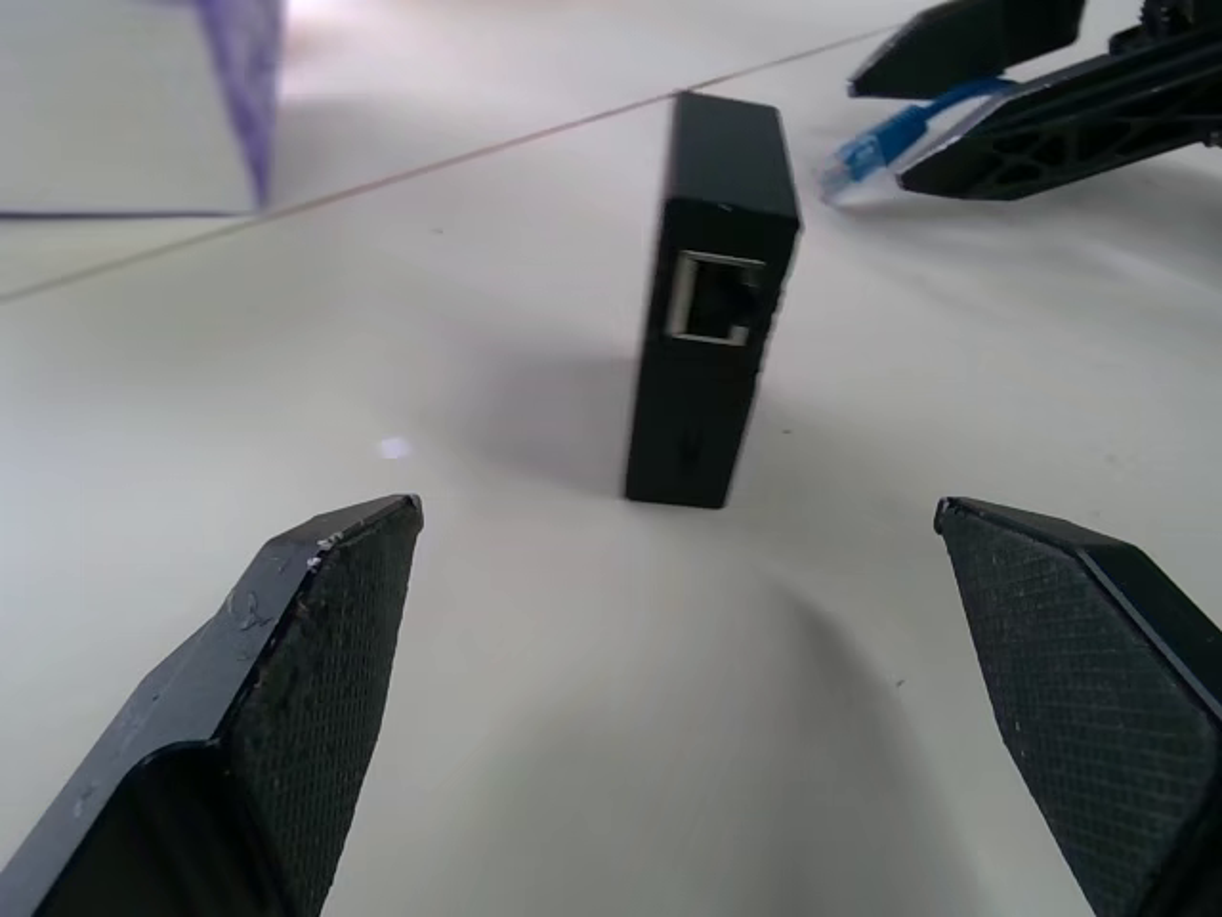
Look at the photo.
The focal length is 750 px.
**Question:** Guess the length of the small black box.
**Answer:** 73 mm

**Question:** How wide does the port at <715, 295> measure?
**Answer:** 13 mm

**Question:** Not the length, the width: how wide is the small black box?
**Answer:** 19 mm

